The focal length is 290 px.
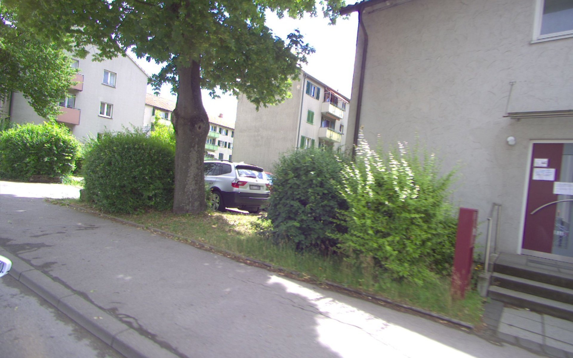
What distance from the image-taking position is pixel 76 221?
635cm

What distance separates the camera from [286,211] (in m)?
5.20

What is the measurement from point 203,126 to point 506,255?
23.2ft

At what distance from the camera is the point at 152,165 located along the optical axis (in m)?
7.65

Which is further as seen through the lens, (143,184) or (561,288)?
(143,184)

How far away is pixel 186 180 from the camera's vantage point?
7377 mm

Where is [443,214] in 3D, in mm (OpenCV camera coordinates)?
(2280, 380, 4312)

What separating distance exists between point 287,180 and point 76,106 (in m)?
25.7

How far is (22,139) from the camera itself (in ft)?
43.8

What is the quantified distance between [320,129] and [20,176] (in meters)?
26.0

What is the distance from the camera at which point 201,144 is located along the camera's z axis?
7.52m

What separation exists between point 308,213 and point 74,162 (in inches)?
599

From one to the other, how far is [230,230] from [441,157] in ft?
16.3

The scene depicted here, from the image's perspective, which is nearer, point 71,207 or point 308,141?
point 71,207

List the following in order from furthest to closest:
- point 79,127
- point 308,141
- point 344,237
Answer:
point 308,141 > point 79,127 > point 344,237

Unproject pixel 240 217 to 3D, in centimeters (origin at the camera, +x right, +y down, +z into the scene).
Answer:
(-131, 82, 818)

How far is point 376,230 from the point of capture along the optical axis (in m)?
4.29

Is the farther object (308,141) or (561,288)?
(308,141)

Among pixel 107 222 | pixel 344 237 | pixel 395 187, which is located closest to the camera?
pixel 395 187

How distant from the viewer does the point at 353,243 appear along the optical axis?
4.63m

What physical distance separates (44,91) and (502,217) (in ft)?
76.2

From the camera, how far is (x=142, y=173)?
7.33 m

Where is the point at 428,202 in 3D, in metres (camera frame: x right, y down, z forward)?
(2.00, 0.21, 4.18)
